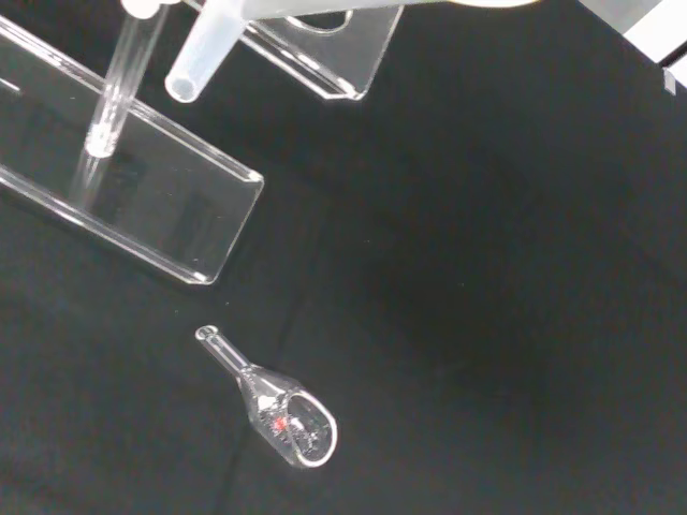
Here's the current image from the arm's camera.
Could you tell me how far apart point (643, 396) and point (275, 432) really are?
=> About 35.5 cm apart.
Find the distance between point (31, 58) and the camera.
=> I'd estimate 41.8 cm.
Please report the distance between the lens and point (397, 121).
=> I'd estimate 56.8 cm.
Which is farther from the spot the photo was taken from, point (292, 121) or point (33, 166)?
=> Point (292, 121) is farther.
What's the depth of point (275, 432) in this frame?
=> Roughly 38.6 cm.
